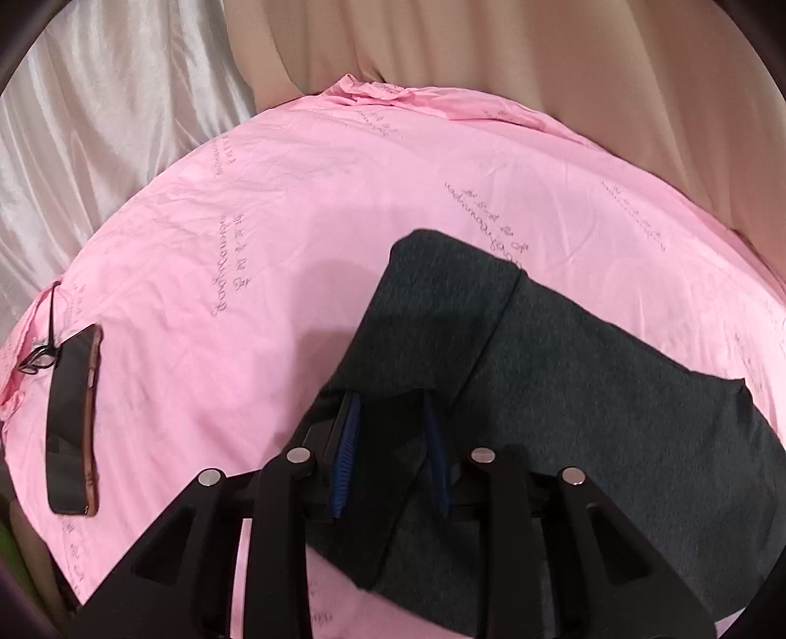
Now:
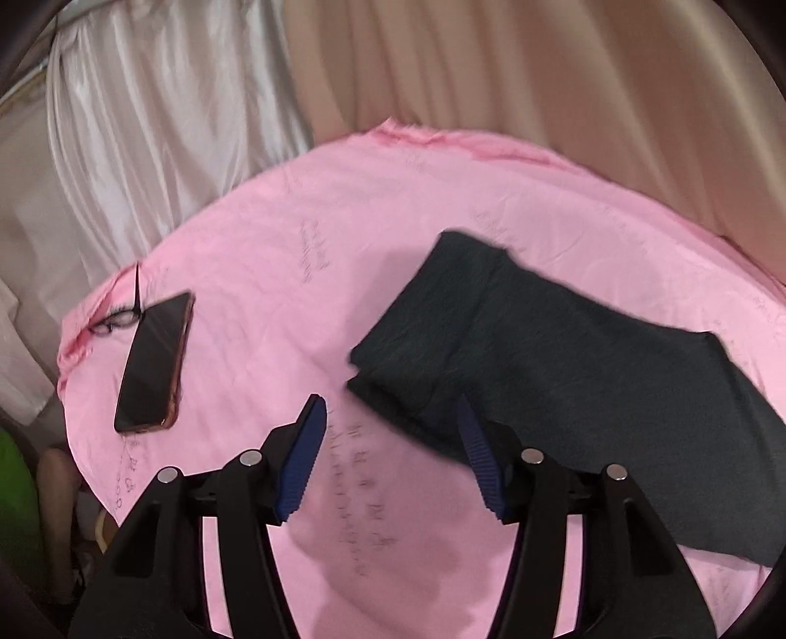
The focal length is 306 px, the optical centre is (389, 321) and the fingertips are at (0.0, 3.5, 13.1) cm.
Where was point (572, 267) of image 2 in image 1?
[589, 272]
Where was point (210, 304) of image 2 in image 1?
[114, 345]
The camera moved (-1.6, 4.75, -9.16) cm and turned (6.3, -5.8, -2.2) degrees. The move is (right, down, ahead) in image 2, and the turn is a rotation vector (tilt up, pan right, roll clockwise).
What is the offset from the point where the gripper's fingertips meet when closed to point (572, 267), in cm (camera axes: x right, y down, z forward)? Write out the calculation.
Match in image 1: (589, 272)
Lens distortion: large, but it mostly cancels out here
With the camera's turn undone = (589, 272) rotated by (-6.3, 5.8, 2.2) degrees = (635, 312)
Disparity in x = 635 - 572 = 63 px
Pixels from centre = 635 - 389 = 246 px
Depth = (focal length * move right - pixels from centre * move ahead) / disparity = (306 * (-1.6) - 246 * (-9.16)) / 63 = (-489.6 - (-2253.36)) / 63 = 1763.76 / 63 = 28.0 cm
Right of the camera ≈ 19.5 cm
Down from the camera ≈ -5.7 cm
From the fingertips = (right, down, depth) - fingertips = (19.5, -5.7, 28.0) - (0.0, 3.5, 13.1) = (19.5, -9.2, 14.9) cm
Between the fingers? no
